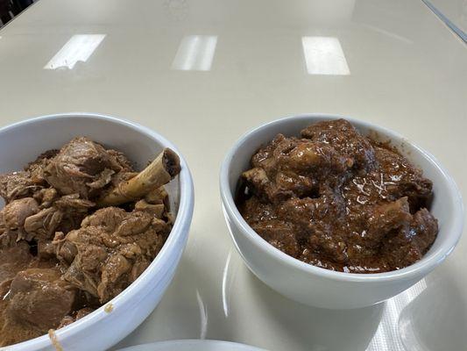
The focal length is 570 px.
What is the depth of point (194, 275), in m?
0.340
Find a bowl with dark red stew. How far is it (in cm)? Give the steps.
Pixel: (337, 209)
Edges: (220, 184), (460, 235)
Apparent span = sqrt((460 - 220)^2 + (235 - 184)^2) = 245 px
Physical span: about 13.2 cm
Distance = focal length * physical span / apparent span = 570 * 13.2 / 245 = 30.7 cm
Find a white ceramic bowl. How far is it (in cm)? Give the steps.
Pixel: (320, 277)
Edges: (223, 211), (456, 242)
Apparent span = sqrt((456 - 223)^2 + (242 - 211)^2) = 235 px
Physical span: about 11.9 cm
Distance = focal length * physical span / apparent span = 570 * 11.9 / 235 = 28.9 cm
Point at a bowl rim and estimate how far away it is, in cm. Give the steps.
Pixel: (322, 271)
Edges: (219, 180), (459, 236)
Apparent span = sqrt((459 - 219)^2 + (236 - 180)^2) = 246 px
Physical span: about 12.2 cm
Distance = focal length * physical span / apparent span = 570 * 12.2 / 246 = 28.3 cm
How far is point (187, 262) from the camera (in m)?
0.347
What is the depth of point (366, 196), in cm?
31.6
